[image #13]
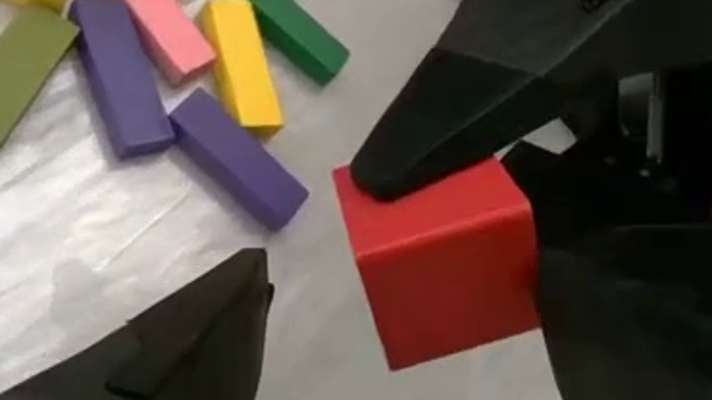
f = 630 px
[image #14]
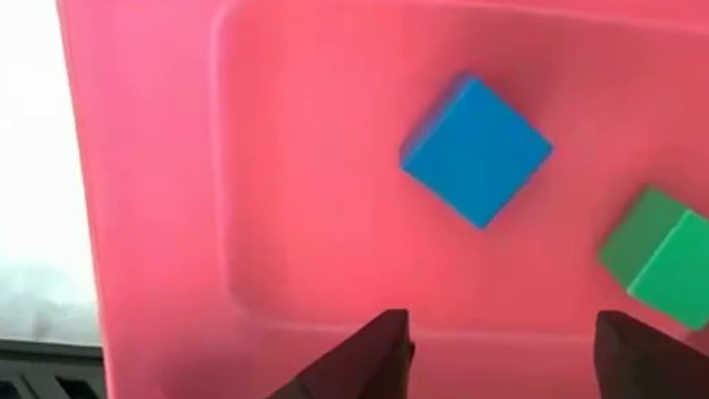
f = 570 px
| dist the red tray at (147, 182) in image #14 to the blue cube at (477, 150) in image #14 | 8.4 centimetres |
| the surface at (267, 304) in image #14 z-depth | 20.6 centimetres |
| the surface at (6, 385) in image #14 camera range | 19.9 centimetres |
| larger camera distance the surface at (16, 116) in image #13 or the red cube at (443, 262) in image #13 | the surface at (16, 116) in image #13 |
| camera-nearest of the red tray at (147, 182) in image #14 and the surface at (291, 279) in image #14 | the red tray at (147, 182) in image #14 |
